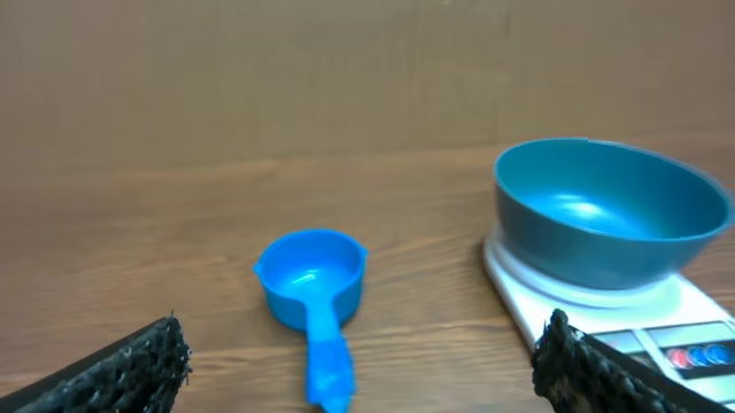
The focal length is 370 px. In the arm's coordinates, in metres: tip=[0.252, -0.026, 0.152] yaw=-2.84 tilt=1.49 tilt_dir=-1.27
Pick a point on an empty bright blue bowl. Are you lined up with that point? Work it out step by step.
Empty bright blue bowl: pixel (603, 211)
Going straight down, the gripper lands: below the picture
Gap right in the picture: about 0.230 m
Gap up in the picture: about 0.248 m
Picture right, in the arm's axes = (cos(yaw), sin(yaw)) = (cos(-2.84), sin(-2.84)) = (-0.955, -0.297)
Picture up, in the arm's axes = (-sin(yaw), cos(yaw)) = (0.297, -0.955)
Move = gap right * picture right + gap up * picture up = 0.230 * (-0.955, -0.297) + 0.248 * (0.297, -0.955) = (-0.146, -0.305) m
New position = tip + move = (0.252, -0.026) + (-0.146, -0.305) = (0.106, -0.331) m
Distance to move = sqrt((-0.146)^2 + (-0.305)^2) = 0.338 m
Lined up (within 0.02 m)? 0.338 >= 0.02, so no
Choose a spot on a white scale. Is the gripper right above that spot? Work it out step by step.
White scale: pixel (643, 316)
Going straight down, the gripper lands: below the picture
Gap right in the picture: about 0.207 m
Gap up in the picture: about 0.134 m
Picture right, in the arm's axes = (cos(yaw), sin(yaw)) = (cos(-2.84), sin(-2.84)) = (-0.955, -0.297)
Picture up, in the arm's axes = (-sin(yaw), cos(yaw)) = (0.297, -0.955)
Move = gap right * picture right + gap up * picture up = 0.207 * (-0.955, -0.297) + 0.134 * (0.297, -0.955) = (-0.158, -0.189) m
New position = tip + move = (0.252, -0.026) + (-0.158, -0.189) = (0.094, -0.215) m
Distance to move = sqrt((-0.158)^2 + (-0.189)^2) = 0.246 m
Lined up (within 0.02 m)? 0.246 >= 0.02, so no
